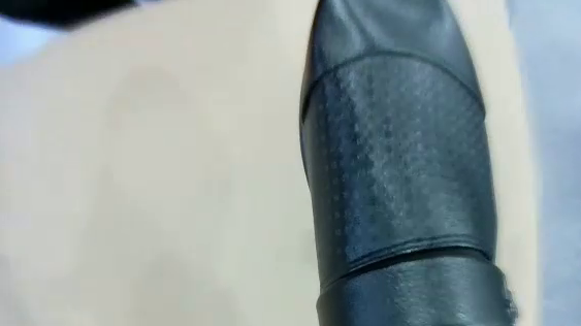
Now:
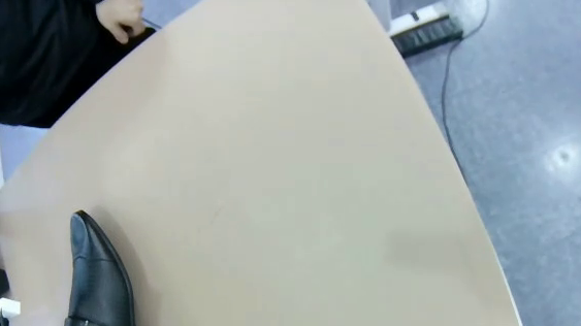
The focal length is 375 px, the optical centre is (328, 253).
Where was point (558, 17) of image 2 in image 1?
[564, 84]
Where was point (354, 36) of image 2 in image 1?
[503, 114]
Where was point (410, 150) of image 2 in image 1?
[509, 256]
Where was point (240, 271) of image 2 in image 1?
out of view
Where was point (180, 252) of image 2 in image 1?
[218, 284]
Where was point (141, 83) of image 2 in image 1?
[218, 33]
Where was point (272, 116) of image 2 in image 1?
hidden
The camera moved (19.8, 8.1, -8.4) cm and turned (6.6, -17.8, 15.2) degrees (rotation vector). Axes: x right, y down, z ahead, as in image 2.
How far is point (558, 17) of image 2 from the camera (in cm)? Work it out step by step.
Same point in image 1: (564, 84)
Lens distortion: too large to triangulate
Estimated depth ≈ 103.9 cm
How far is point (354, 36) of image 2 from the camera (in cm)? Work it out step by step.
Same point in image 1: (503, 114)
Lens distortion: too large to triangulate
Estimated depth ≈ 36.0 cm
